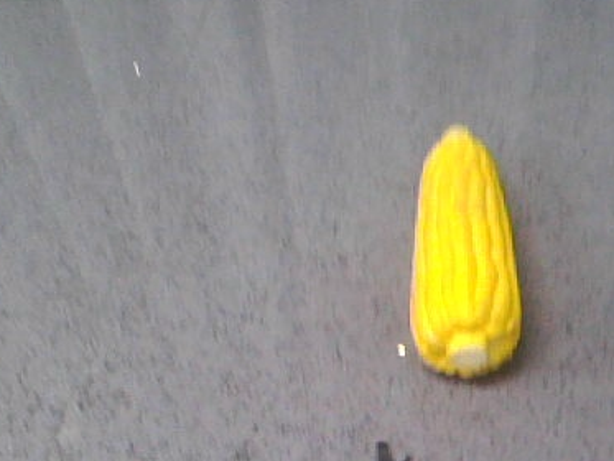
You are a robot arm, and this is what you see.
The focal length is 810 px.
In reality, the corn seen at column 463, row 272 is 47 millimeters wide.
